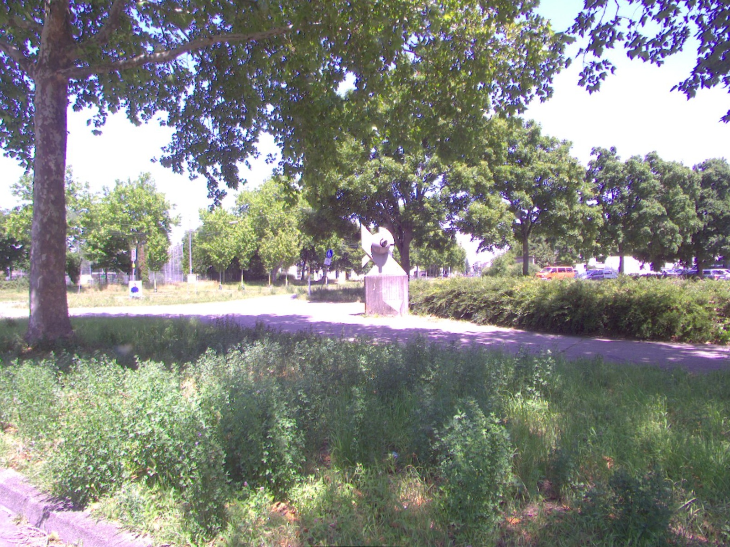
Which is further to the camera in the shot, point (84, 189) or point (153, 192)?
point (153, 192)

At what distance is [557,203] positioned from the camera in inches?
1039

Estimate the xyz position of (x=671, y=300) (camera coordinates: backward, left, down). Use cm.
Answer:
(-968, -647, 55)

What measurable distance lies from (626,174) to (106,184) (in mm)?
54138

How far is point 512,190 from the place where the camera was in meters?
31.8

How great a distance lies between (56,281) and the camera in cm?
820

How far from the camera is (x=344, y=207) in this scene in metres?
23.5

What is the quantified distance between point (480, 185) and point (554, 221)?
228 inches

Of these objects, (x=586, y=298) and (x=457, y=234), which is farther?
(x=457, y=234)

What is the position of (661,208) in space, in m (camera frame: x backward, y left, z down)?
(-28.49, -18.35, -3.87)

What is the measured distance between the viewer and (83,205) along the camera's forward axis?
4783cm

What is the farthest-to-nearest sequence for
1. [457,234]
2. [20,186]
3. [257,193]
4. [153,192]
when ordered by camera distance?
[257,193], [153,192], [20,186], [457,234]

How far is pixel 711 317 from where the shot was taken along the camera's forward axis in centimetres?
933

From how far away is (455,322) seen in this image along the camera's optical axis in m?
13.8

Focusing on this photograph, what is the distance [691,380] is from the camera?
18.6ft

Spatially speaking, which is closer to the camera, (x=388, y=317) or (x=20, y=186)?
(x=388, y=317)

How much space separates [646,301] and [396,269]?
8244 millimetres

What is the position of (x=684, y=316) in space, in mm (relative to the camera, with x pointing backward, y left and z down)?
(-9363, -6503, 842)

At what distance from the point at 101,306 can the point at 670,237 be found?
3382 cm

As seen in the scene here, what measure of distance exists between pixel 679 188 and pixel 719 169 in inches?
244

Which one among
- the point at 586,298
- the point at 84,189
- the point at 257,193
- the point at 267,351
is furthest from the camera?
the point at 257,193

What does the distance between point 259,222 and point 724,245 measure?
50.2 metres

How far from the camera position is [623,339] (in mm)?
9988
